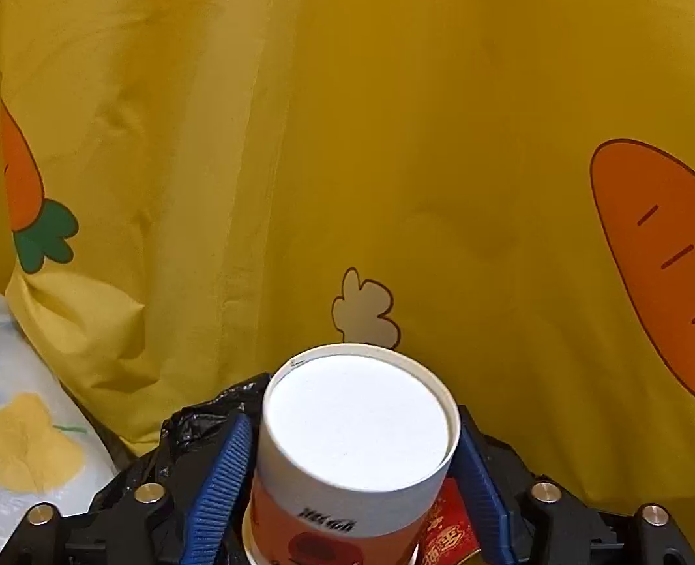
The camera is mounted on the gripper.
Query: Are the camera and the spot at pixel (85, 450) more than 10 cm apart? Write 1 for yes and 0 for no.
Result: 1
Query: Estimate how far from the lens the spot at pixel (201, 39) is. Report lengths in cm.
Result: The spot at pixel (201, 39) sits about 22.2 cm away.
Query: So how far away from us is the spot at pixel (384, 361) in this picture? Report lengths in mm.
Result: It's 115 mm away.
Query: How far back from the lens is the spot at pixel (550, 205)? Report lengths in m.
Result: Looks like 0.207 m.
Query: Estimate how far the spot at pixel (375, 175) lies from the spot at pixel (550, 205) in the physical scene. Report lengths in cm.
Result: Roughly 10.6 cm in a straight line.
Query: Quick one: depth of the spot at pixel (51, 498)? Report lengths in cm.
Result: Estimated at 14.9 cm.
